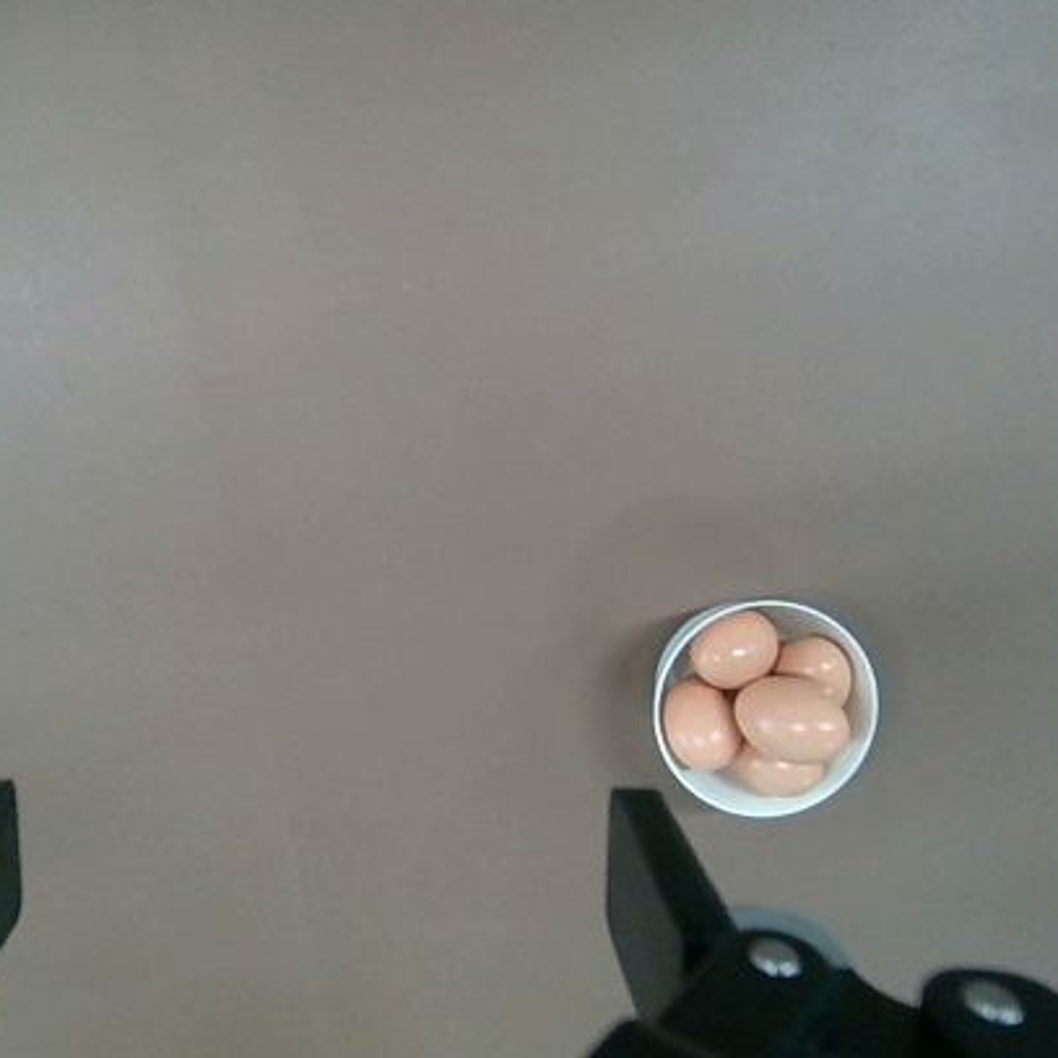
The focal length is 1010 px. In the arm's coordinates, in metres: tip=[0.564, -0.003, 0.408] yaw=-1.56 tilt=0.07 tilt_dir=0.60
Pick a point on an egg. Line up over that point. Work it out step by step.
Egg: pixel (736, 648)
Spot straight below the gripper: (390, 505)
Gap right in the picture: about 0.181 m
Gap up in the picture: about -0.070 m
Picture right, in the arm's axes = (cos(yaw), sin(yaw)) = (cos(-1.56), sin(-1.56)) = (0.011, -1.000)
Picture up, in the arm's axes = (-sin(yaw), cos(yaw)) = (1.000, 0.011)
Move = gap right * picture right + gap up * picture up = 0.181 * (0.011, -1.000) + (-0.070) * (1.000, 0.011) = (-0.068, -0.182) m
New position = tip + move = (0.564, -0.003) + (-0.068, -0.182) = (0.496, -0.185) m
Distance to move = sqrt((-0.068)^2 + (-0.182)^2) = 0.194 m
Lined up before moving (within 0.02 m)? 0.194 >= 0.02, so no
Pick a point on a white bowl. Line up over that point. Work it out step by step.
White bowl: pixel (794, 619)
Spot straight below the gripper: (390, 505)
Gap right in the picture: about 0.219 m
Gap up in the picture: about -0.060 m
Picture right, in the arm's axes = (cos(yaw), sin(yaw)) = (cos(-1.56), sin(-1.56)) = (0.011, -1.000)
Picture up, in the arm's axes = (-sin(yaw), cos(yaw)) = (1.000, 0.011)
Move = gap right * picture right + gap up * picture up = 0.219 * (0.011, -1.000) + (-0.060) * (1.000, 0.011) = (-0.058, -0.220) m
New position = tip + move = (0.564, -0.003) + (-0.058, -0.220) = (0.506, -0.223) m
Distance to move = sqrt((-0.058)^2 + (-0.220)^2) = 0.228 m
Lined up before moving (within 0.02 m)? 0.228 >= 0.02, so no
